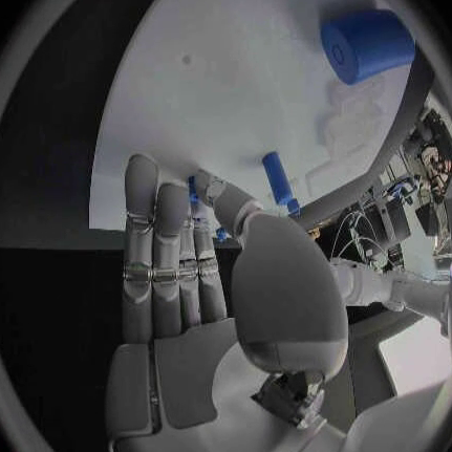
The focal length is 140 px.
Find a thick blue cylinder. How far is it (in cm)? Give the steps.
Position in the image: (277, 178)
Edge pixels: (269, 153), (286, 203)
Span in pixels = √((286 − 269)² + (203 − 153)²) = 53 px
Actual span ≈ 4.0 cm
Distance = focal length × actual span / span in pixels = 140 × 4.0 / 53 = 10.6 cm
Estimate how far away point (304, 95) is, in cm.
7.6
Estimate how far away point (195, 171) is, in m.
0.12
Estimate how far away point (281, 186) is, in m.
0.11
